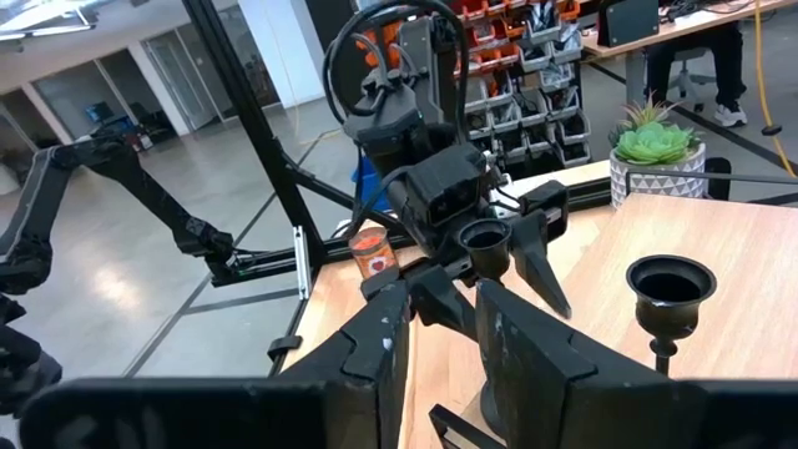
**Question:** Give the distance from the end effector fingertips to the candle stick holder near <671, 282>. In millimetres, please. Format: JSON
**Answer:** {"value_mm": 122}

